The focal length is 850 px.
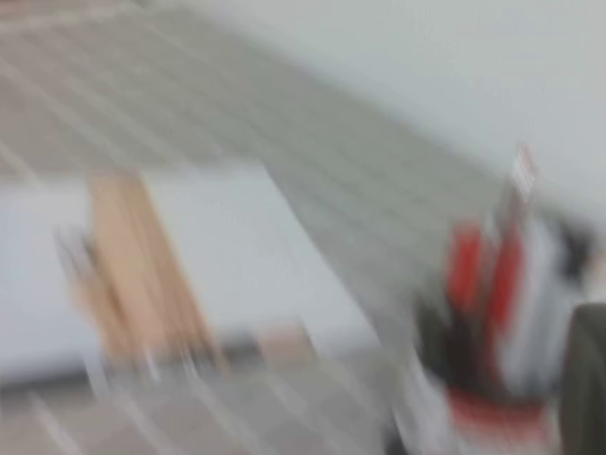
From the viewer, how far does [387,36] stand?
0.707 meters

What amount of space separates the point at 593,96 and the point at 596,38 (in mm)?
40

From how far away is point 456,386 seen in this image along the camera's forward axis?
363 millimetres

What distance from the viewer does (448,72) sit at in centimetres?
66.9

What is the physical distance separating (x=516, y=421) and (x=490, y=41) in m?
0.346

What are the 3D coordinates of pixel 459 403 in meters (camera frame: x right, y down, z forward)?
(0.066, 0.074, 0.361)

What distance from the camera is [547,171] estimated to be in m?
0.629

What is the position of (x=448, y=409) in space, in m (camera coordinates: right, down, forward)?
(0.061, 0.077, 0.363)

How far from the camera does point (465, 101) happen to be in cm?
66.5

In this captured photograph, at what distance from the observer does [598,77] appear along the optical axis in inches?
22.31

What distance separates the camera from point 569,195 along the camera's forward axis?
0.619 m

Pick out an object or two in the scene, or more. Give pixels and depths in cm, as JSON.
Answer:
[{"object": "blurred holder", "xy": [476, 430], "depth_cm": 36.2}]

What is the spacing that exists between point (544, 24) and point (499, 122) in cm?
8.9

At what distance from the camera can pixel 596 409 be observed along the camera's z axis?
91 mm
